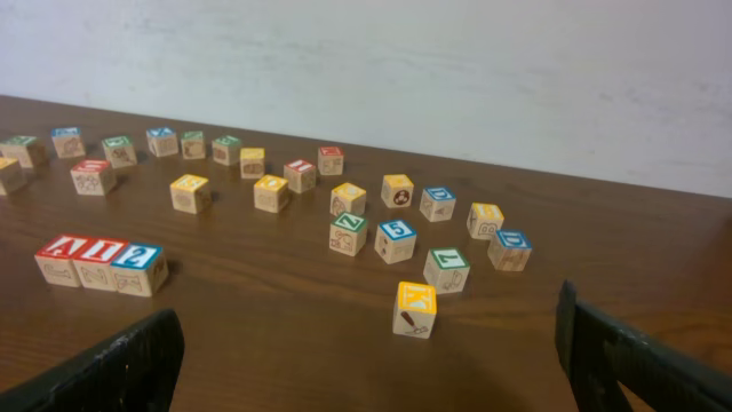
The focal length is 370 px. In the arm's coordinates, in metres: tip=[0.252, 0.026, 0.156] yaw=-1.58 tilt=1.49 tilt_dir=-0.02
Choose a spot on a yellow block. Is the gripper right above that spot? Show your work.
Yellow block: at (414, 304)
Going straight down, the gripper lands: below the image
Gap right in the image ≈ 0.052 m
Gap up in the image ≈ 0.148 m
Image right, in the arm's axes = (cos(yaw), sin(yaw)) = (cos(-1.58), sin(-1.58)) = (-0.009, -1.000)
Image up, in the arm's axes = (-sin(yaw), cos(yaw)) = (1.000, -0.009)
Move = gap right × image right + gap up × image up = 0.052 × (-0.009, -1.000) + 0.148 × (1.000, -0.009) = (0.148, -0.053) m
New position = tip + move = (0.252, 0.026) + (0.148, -0.053) = (0.400, -0.027) m
Distance to move = √(0.148² + (-0.053)²) = 0.157 m
Lined up (within 0.02 m)? 0.157 ≥ 0.02, so no
